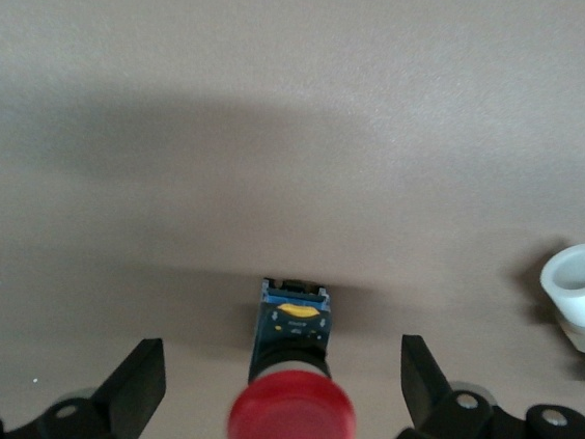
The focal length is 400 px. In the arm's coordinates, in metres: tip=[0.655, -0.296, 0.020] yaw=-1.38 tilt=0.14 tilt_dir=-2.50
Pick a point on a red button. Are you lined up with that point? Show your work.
Red button: pixel (290, 420)
Where the gripper would land: (285, 309)
Gap right in the picture ≈ 0.002 m
Gap up in the picture ≈ 0.008 m (measured parallel to the ground, though from here the point appears below the landing spot)
Picture right, in the arm's axes = (cos(yaw), sin(yaw)) = (cos(-1.38), sin(-1.38)) = (0.190, -0.982)
Picture up, in the arm's axes = (-sin(yaw), cos(yaw)) = (0.982, 0.190)
Move = gap right × picture right + gap up × picture up = 0.002 × (0.190, -0.982) + 0.008 × (0.982, 0.190) = (0.008, 0.000) m
Goal = tip + move = (0.655, -0.296) + (0.008, 0.000) = (0.663, -0.296) m
Distance to move = √(0.008² + 0.000²) = 0.008 m
Lined up (within 0.02 m)? 0.008 < 0.02, so yes
